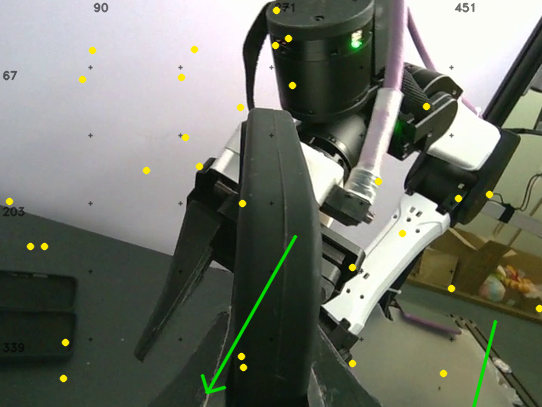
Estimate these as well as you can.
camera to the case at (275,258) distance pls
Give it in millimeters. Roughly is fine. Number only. 57
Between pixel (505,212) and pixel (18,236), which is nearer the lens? pixel (18,236)
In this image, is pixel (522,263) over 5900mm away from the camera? nope
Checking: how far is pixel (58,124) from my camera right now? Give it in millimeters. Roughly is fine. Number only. 658
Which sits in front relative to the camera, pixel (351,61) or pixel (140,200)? pixel (351,61)
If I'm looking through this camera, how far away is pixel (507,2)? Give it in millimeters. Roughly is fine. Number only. 620
